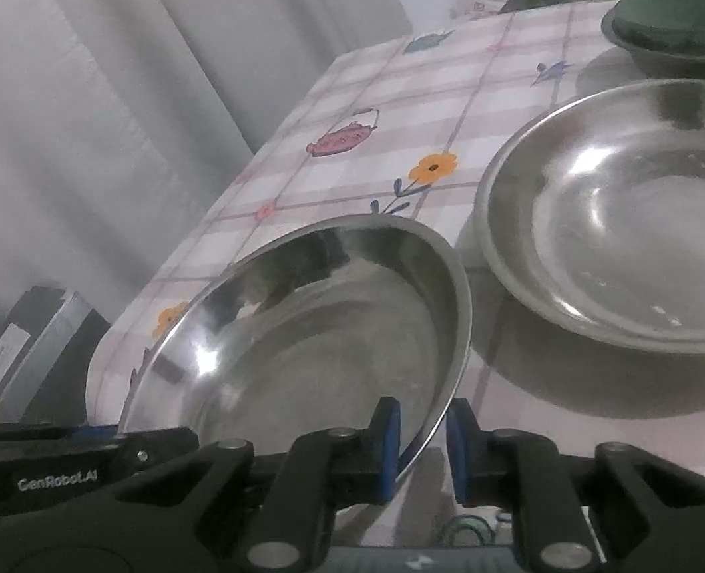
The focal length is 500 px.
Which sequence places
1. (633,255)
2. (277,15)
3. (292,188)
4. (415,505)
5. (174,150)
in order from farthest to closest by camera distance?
(277,15), (174,150), (292,188), (633,255), (415,505)

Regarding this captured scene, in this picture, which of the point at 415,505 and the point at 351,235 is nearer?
the point at 415,505

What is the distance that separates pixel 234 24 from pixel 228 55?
11.2 centimetres

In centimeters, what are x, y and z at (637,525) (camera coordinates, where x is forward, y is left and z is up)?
(5.8, -4.1, -3.5)

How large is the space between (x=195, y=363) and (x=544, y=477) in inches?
7.94

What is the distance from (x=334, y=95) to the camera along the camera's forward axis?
0.552m

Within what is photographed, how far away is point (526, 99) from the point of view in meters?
0.350

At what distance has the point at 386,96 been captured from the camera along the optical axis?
47.3cm

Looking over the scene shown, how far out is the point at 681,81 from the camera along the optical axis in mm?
224

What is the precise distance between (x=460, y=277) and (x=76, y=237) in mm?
1205

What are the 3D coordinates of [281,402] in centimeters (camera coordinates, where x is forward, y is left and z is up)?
(21.7, 3.2, -5.1)

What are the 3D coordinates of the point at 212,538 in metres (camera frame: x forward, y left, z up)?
(0.068, 0.023, -0.038)

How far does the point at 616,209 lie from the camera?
229 millimetres

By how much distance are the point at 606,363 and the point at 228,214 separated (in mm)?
357

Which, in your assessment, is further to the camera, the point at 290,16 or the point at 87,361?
the point at 290,16

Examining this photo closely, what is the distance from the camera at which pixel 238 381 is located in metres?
0.237

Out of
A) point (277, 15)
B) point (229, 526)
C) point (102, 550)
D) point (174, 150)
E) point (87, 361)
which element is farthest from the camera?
point (277, 15)

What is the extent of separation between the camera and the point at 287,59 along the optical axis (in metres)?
1.572

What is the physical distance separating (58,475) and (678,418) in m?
0.222

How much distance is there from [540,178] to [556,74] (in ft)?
0.571

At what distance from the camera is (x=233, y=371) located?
0.790 feet

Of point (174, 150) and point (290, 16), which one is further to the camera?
point (290, 16)

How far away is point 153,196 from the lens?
1.258m
